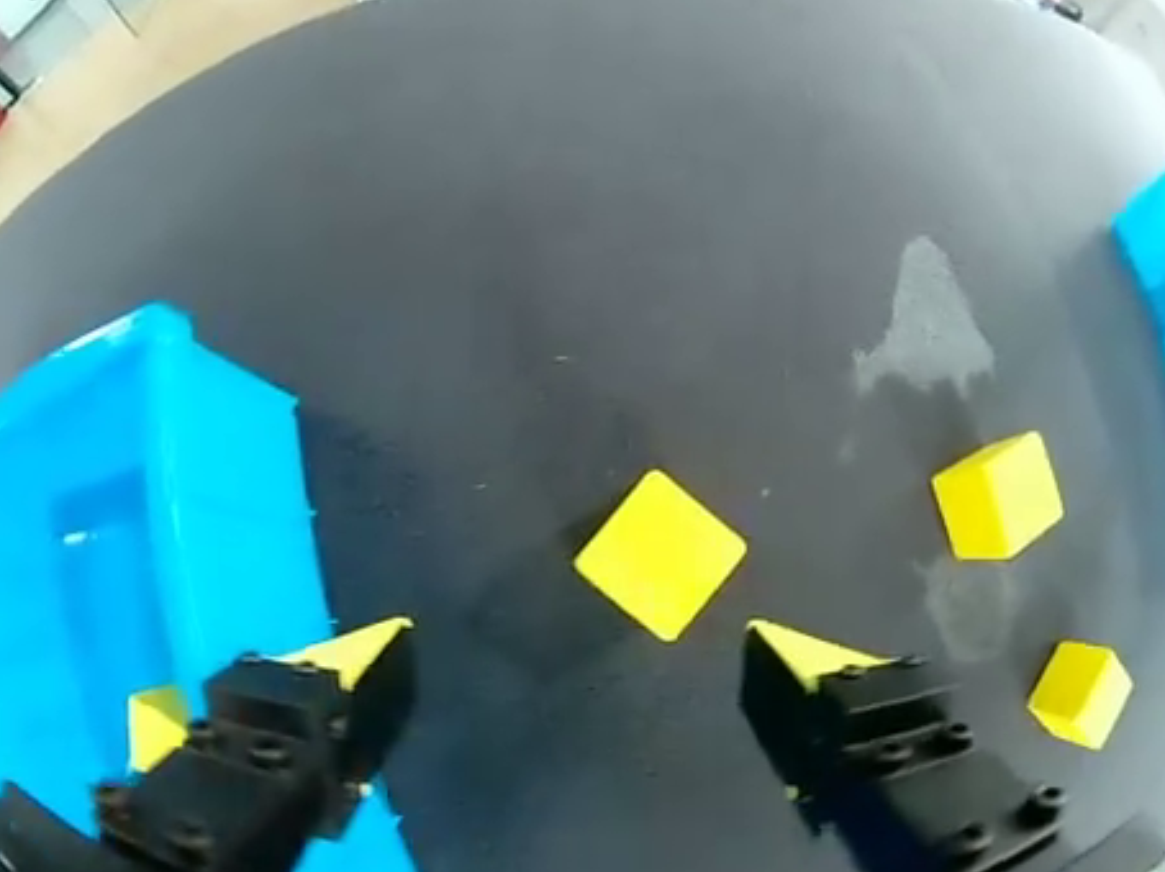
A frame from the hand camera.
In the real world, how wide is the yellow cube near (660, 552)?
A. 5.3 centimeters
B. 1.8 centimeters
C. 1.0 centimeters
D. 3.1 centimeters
D
